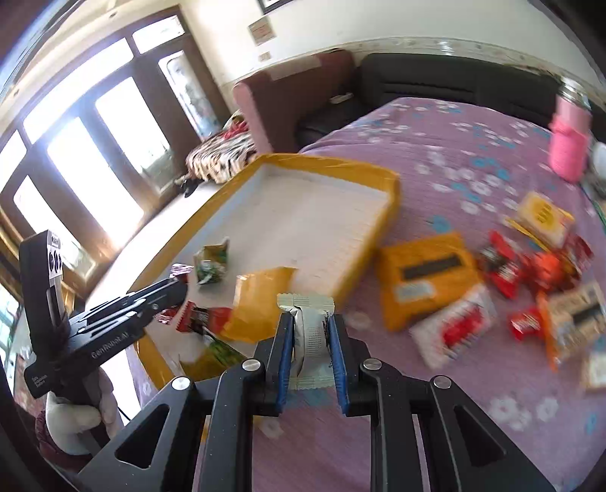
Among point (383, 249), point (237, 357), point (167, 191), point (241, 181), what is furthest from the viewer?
point (167, 191)

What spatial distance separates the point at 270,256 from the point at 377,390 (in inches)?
8.28

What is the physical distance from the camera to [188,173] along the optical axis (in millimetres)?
2477

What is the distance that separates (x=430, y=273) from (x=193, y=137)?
3249 mm

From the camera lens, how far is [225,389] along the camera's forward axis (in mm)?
65

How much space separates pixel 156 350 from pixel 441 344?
0.283 meters

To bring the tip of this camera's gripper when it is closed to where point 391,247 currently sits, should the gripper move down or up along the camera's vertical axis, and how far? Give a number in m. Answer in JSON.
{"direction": "up", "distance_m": 0.049}

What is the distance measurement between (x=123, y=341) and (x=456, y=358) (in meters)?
0.242

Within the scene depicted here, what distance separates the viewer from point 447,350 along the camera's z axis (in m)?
0.146

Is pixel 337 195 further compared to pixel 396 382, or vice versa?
pixel 337 195

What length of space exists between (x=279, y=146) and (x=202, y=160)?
45.35 inches

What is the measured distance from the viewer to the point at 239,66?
77.15 inches

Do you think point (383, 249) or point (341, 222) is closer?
point (383, 249)

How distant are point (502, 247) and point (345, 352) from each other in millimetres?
199

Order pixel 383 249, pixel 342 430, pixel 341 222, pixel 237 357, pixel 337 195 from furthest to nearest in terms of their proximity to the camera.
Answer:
pixel 337 195 → pixel 341 222 → pixel 383 249 → pixel 237 357 → pixel 342 430

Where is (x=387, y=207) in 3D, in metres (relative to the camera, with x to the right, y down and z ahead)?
(0.074, -0.050, 0.207)

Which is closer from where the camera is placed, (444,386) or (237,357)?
(444,386)

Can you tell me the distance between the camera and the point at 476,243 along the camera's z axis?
197mm

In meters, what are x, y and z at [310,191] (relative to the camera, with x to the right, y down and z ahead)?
(0.001, -0.095, 0.311)

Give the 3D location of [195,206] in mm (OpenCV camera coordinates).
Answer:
(-1170, -562, 2154)

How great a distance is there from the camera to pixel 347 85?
4.317ft

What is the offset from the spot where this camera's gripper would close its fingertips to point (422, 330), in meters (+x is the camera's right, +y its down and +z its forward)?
(0.085, 0.016, 0.028)

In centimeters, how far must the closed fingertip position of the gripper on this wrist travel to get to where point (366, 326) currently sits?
7.7

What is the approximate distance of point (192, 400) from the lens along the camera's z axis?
6.1 centimetres

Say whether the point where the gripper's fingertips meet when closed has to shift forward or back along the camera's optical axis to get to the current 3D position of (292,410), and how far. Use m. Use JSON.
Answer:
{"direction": "forward", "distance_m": 0.029}

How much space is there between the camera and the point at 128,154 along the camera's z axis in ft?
6.331

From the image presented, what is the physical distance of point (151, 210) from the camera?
243.1cm
